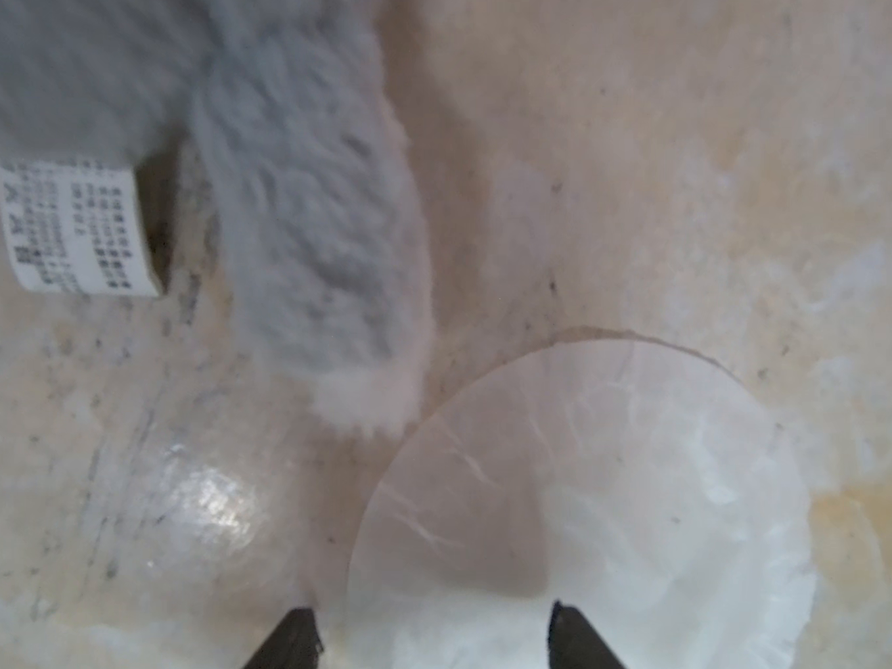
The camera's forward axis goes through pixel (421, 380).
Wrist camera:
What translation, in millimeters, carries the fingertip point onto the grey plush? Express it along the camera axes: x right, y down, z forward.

(-15, -68, -41)

